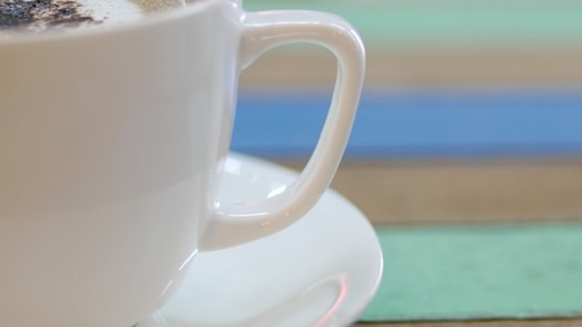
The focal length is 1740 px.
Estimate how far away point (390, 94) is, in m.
0.47
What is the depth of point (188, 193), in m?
0.34
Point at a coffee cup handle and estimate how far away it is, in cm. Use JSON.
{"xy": [329, 133], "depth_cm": 34.8}
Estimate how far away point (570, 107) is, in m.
0.46
